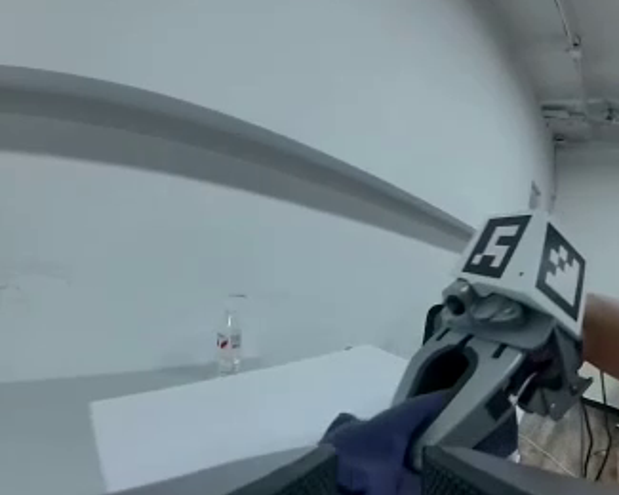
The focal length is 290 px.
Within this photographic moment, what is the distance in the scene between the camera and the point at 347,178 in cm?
111.8

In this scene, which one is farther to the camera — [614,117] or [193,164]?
[614,117]

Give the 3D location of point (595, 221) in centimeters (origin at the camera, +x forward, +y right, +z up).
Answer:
(221.8, 302.9, 47.0)

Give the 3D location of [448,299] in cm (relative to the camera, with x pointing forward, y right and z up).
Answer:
(19.9, 10.5, -3.8)

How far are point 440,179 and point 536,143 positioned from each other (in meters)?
1.803

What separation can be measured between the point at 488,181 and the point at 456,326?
1.793 meters

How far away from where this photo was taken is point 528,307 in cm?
14.6

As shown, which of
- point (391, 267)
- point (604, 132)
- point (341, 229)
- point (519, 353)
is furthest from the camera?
point (604, 132)

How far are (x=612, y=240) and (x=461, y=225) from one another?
7.590 ft

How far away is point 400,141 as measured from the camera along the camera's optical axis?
43.84 inches

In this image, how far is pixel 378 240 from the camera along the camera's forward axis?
1282mm

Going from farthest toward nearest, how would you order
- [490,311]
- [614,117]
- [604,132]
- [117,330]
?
[604,132], [614,117], [117,330], [490,311]

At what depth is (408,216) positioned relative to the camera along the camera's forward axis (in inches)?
54.62

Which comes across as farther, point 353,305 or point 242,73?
point 353,305

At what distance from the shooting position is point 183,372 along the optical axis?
31.96 inches

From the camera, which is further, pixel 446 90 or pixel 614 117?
pixel 614 117

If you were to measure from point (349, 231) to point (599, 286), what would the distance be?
9.885ft

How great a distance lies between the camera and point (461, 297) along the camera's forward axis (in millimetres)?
187

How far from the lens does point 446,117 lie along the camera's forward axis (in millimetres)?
1279

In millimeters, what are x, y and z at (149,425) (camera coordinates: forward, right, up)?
(218, -151, -147)

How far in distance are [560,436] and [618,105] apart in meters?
2.994

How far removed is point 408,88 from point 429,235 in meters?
0.762

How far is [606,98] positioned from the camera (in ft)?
5.365
